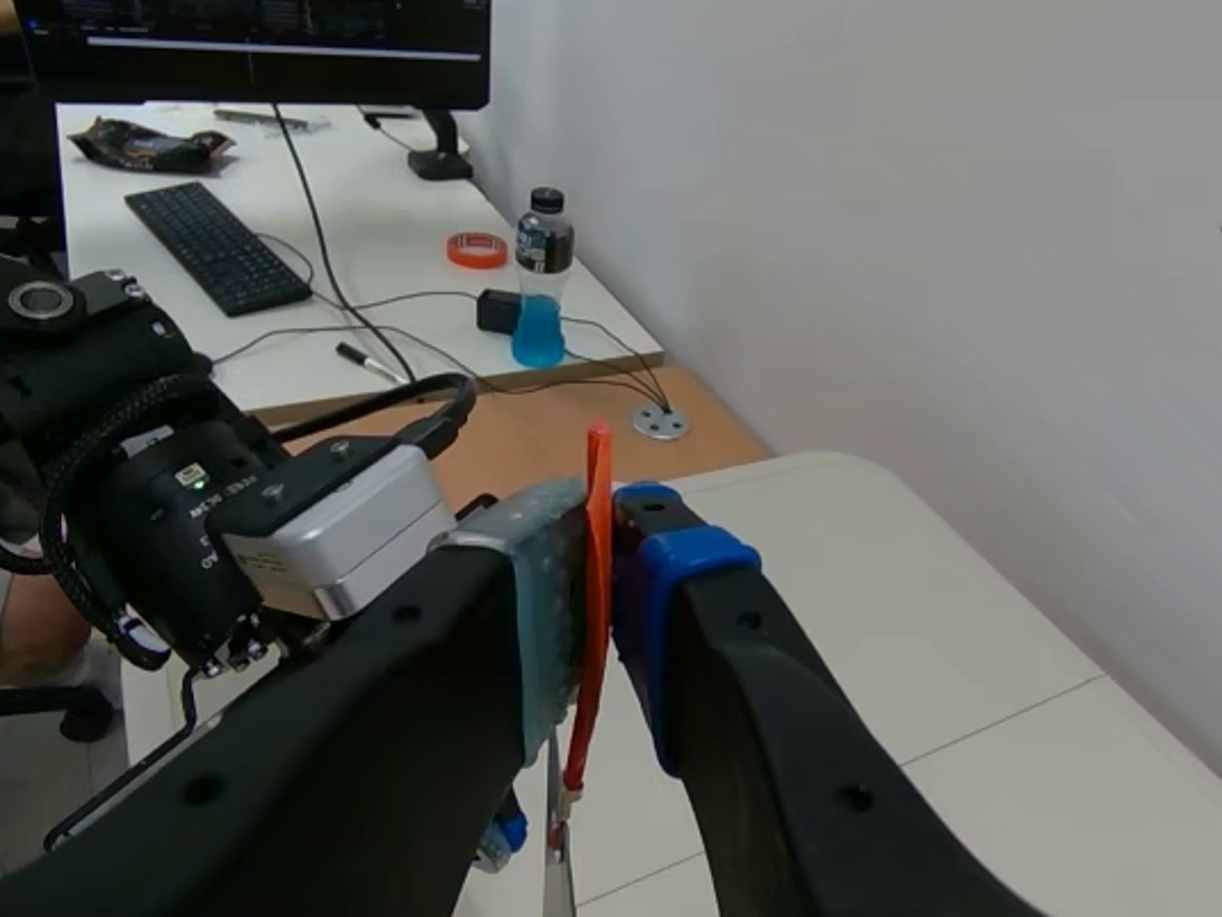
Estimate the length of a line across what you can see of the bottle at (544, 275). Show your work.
Physical span ≈ 22.9 cm
Endpoints: (540, 368), (548, 188)
Apparent span = √((548 − 540)² + (368 − 188)²) = 180 px
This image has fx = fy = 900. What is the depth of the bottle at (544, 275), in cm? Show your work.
Distance = focal length × physical span / apparent span = 900 × 22.9 / 180 = 114.5 cm
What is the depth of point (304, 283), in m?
1.188
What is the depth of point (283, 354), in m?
1.081
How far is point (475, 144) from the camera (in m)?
1.738
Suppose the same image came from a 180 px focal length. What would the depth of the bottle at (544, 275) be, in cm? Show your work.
Distance = focal length × physical span / apparent span = 180 × 22.9 / 180 = 22.9 cm
